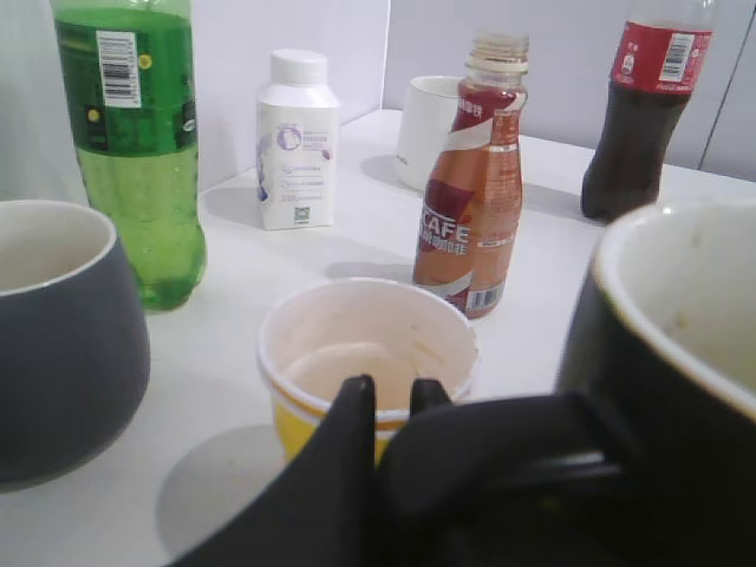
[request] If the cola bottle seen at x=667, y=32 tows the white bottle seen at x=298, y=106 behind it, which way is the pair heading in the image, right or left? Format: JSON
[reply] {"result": "right"}
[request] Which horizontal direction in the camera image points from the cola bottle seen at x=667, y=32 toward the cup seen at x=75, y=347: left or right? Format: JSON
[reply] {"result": "left"}
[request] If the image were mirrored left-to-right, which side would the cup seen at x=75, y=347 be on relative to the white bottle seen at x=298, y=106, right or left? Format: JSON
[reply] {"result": "right"}
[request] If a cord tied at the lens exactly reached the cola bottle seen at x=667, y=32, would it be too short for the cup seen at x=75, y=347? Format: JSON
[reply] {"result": "no"}
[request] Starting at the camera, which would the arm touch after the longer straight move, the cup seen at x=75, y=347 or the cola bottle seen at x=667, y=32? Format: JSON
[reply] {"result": "the cola bottle"}
